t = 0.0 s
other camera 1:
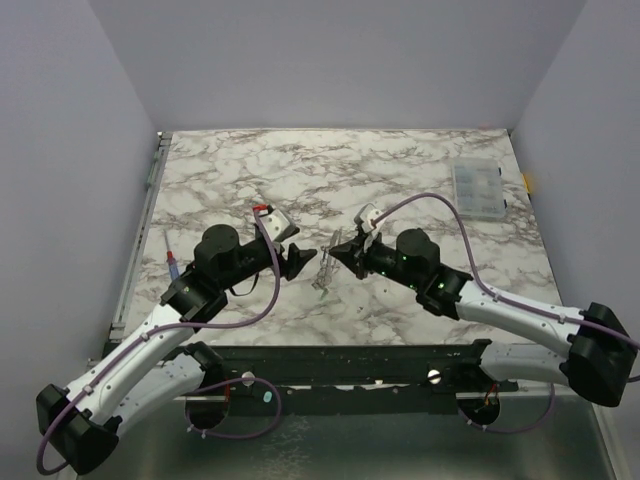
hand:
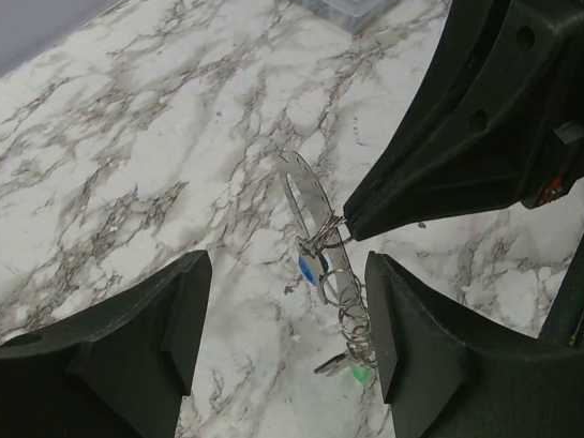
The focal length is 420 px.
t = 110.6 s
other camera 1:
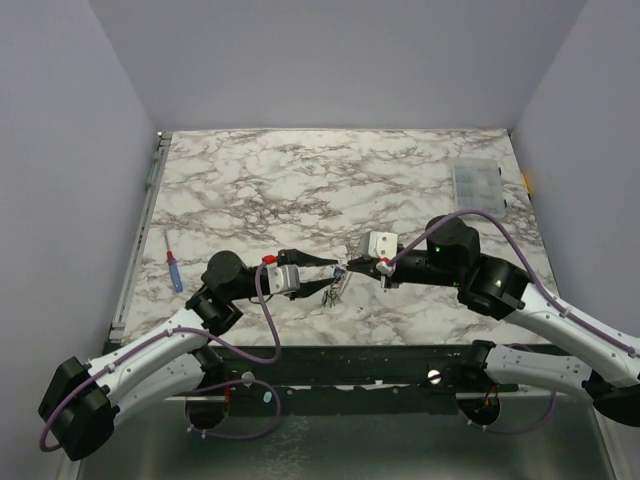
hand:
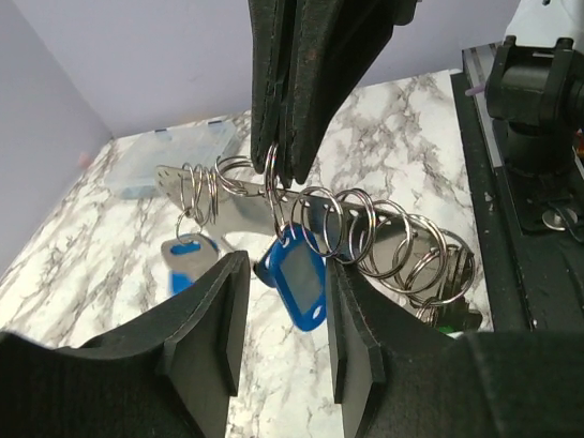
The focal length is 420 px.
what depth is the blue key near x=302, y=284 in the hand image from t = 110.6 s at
Somewhere near 15.2 centimetres.
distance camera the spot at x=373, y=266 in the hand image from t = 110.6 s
Depth: 13.4 centimetres.
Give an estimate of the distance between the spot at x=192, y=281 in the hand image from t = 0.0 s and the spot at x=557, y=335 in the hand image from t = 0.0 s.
About 37.3 centimetres.
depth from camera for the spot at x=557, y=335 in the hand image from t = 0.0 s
The spot at x=557, y=335 in the hand image from t = 0.0 s sits about 37.0 centimetres away.
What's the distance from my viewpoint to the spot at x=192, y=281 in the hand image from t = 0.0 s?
About 12.7 centimetres from the camera.
